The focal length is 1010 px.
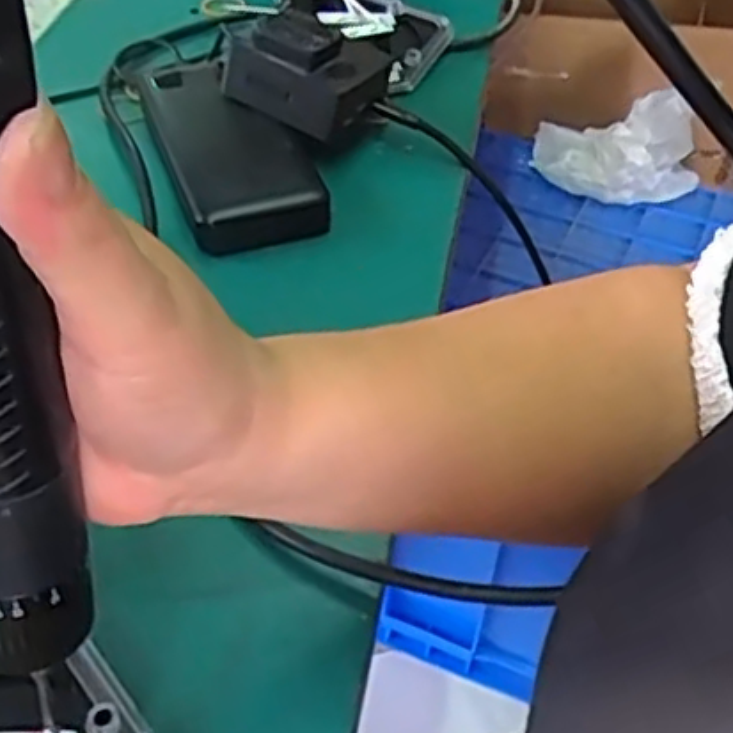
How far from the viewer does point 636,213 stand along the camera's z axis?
1220 millimetres

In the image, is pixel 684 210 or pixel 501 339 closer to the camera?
pixel 501 339

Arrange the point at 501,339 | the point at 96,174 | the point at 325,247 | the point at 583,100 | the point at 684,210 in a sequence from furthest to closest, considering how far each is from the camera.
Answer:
the point at 583,100 > the point at 684,210 > the point at 96,174 > the point at 325,247 > the point at 501,339

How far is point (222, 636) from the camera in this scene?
0.386 meters

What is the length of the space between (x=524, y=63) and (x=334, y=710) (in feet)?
3.986

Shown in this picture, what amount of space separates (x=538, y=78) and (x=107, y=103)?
968mm

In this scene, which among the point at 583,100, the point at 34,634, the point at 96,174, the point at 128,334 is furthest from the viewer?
the point at 583,100

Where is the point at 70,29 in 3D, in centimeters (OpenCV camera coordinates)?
(-20.8, -23.8, 71.1)

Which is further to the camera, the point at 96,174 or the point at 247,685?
the point at 96,174

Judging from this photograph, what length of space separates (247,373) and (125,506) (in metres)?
0.049

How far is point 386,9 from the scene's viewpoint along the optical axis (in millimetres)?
691

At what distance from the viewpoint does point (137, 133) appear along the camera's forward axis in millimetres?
618

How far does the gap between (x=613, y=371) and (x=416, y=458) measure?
7.7cm

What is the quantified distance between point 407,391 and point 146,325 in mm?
92

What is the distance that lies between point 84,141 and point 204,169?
11.3 centimetres

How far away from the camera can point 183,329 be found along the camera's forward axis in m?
0.238

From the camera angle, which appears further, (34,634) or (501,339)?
(501,339)

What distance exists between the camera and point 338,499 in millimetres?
300

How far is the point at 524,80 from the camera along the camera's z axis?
1459 mm

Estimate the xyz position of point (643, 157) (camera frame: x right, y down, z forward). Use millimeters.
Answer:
(325, -246, 1156)

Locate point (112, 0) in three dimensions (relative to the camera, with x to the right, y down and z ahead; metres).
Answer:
(-0.186, -0.270, 0.741)

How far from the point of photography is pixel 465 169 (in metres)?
0.602

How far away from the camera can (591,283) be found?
0.363 m
